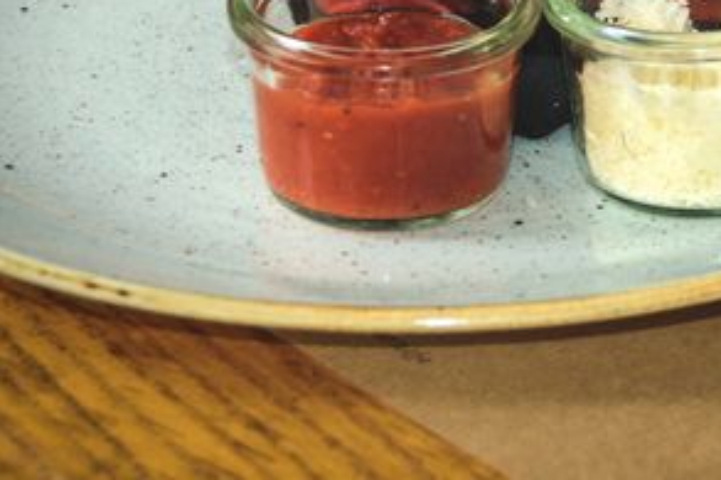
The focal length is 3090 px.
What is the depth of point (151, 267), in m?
0.656
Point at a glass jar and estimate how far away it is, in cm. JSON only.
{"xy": [385, 75], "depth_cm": 67.2}
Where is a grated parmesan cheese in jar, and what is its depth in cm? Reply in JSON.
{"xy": [697, 116], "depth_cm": 67.2}
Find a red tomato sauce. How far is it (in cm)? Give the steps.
Location: (385, 124)
Edge pixels: (259, 126), (510, 119)
Span in the image = √((510 − 259)² + (126 − 119)²) = 251 px
Actual span ≈ 5.5 cm
Depth = focal length × actual span / span in the image = 3090 × 5.5 / 251 = 67.7 cm
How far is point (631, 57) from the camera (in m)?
0.678
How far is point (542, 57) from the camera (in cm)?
75.3
